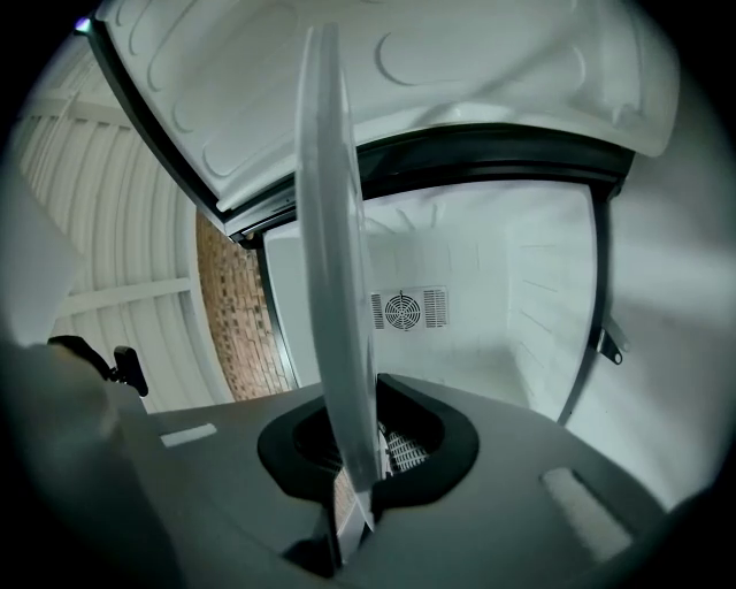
Operator: Where in the image can you see a round fan vent?
Robot: (403,310)
Operator: How far back from the lens is the spot at (496,328), in cm?
Robot: 34.3
